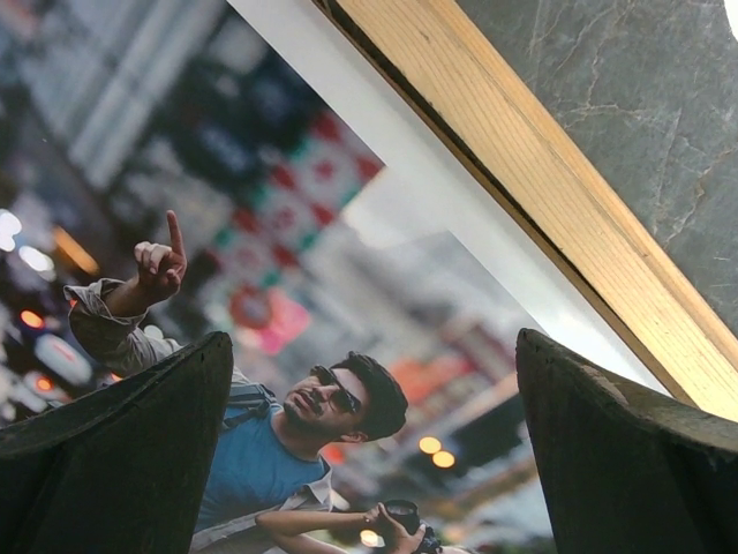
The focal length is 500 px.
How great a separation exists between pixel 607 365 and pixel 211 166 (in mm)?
146

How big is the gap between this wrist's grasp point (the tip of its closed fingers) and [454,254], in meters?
0.039

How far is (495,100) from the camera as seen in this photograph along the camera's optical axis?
5.44 inches

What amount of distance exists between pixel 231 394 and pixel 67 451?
5.32 inches

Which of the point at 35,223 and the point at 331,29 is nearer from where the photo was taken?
the point at 331,29

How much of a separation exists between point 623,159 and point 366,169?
74 millimetres

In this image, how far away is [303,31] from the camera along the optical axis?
0.139 meters

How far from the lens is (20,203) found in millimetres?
183

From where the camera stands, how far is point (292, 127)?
151 millimetres

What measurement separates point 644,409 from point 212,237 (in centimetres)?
14.0

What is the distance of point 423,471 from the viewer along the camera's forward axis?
203 mm

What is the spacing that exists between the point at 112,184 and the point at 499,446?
16.9cm

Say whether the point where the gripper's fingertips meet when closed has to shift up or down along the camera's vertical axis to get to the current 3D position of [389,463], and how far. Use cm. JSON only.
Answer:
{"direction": "down", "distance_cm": 5.7}

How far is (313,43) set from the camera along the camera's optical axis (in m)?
0.139

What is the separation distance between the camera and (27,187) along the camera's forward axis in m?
0.179

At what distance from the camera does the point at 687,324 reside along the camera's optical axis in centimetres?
15.5

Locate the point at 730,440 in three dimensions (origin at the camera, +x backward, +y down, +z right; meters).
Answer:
(-0.068, 0.023, 0.051)

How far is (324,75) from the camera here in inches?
5.62

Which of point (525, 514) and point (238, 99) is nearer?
point (238, 99)

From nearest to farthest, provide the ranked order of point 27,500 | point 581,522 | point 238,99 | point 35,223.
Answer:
point 27,500 < point 581,522 < point 238,99 < point 35,223

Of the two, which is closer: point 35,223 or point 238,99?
point 238,99

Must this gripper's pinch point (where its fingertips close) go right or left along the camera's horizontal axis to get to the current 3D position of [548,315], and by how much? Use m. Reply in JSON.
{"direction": "right", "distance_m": 0.058}

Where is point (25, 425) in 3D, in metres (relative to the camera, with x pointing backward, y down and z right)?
(-0.084, 0.025, -0.058)

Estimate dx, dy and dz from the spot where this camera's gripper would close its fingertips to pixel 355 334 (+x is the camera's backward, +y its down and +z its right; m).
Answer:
(-0.031, 0.002, -0.005)

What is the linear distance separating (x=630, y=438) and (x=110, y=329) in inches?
7.50

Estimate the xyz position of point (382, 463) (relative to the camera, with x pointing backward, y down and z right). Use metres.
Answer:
(-0.205, 0.077, 0.006)

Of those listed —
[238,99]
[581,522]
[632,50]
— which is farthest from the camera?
[238,99]
